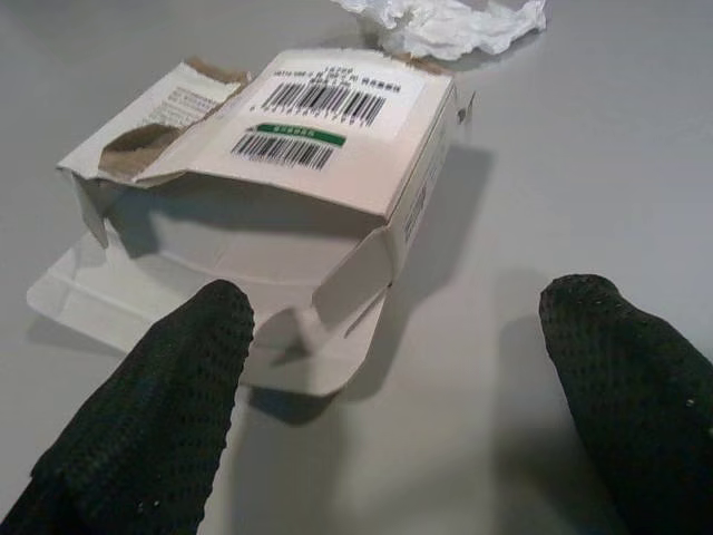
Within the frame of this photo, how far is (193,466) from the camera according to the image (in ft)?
0.226

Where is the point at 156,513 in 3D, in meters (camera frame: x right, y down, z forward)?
(-0.027, 0.032, 0.061)

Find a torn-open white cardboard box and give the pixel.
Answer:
(335,123)

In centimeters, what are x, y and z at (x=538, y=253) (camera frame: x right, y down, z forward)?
(4.7, -0.5, 11.9)

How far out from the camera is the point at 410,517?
8.5 centimetres

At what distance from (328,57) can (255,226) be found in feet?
0.189

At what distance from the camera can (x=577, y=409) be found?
0.286ft

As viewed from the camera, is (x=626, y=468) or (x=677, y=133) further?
(x=677, y=133)

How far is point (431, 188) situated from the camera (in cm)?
13.4

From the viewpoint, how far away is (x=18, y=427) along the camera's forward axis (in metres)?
0.103

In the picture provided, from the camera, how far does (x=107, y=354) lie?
0.115 m

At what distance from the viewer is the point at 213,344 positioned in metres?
0.079

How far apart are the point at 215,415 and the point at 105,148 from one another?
10.0 centimetres

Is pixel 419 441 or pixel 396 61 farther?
pixel 396 61

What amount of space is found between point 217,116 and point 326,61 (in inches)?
1.47

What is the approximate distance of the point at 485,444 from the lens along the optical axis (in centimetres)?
9.3

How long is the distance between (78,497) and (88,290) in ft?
0.302

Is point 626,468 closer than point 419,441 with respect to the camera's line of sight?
Yes
